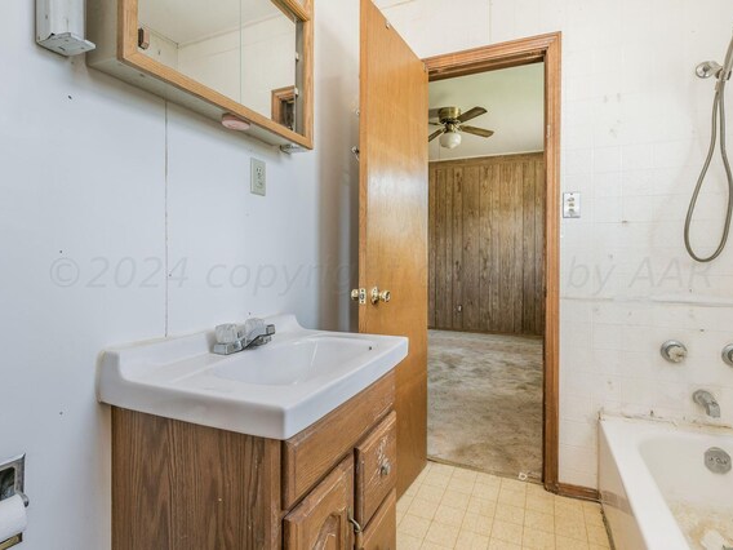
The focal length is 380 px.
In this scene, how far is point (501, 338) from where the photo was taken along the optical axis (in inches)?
200

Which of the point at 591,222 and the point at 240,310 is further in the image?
the point at 591,222

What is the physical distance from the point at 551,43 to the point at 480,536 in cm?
217

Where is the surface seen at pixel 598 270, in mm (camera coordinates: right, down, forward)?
(1057, -21, 1687)

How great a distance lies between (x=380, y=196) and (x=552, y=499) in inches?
62.4

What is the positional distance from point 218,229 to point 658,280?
178cm

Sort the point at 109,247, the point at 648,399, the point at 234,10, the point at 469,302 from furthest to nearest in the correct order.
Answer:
the point at 469,302 > the point at 648,399 > the point at 234,10 > the point at 109,247

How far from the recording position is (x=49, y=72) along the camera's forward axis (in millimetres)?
760

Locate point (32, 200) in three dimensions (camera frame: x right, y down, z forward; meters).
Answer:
(-0.63, -0.14, 0.74)

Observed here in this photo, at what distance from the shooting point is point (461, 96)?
11.4ft

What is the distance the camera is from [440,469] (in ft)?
6.55

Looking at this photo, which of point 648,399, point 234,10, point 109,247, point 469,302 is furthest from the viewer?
point 469,302

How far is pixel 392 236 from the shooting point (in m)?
1.66

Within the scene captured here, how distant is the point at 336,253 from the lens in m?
1.78

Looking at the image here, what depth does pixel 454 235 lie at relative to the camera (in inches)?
218

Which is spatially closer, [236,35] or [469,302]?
[236,35]

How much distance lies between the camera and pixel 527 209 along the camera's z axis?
16.8 ft

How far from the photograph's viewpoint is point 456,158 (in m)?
5.53

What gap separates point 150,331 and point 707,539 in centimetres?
189

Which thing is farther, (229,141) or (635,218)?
(635,218)

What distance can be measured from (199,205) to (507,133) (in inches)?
169

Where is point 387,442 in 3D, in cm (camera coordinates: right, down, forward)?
(6, 48, 108)

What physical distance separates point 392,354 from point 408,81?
1.38m
